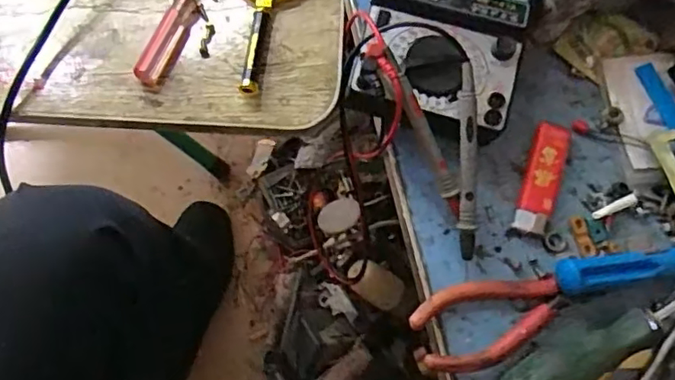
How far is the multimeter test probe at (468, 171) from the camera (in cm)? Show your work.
Opposite edges: (468, 58), (466, 260)
True size ≈ 13.4 cm
Size in pixels = √((468 - 466)² + (260 - 58)²) = 202 px
Focal length ≈ 600 px
Distance = focal length · true size / size in pixels = 600 · 13.4 / 202 = 39.8 cm
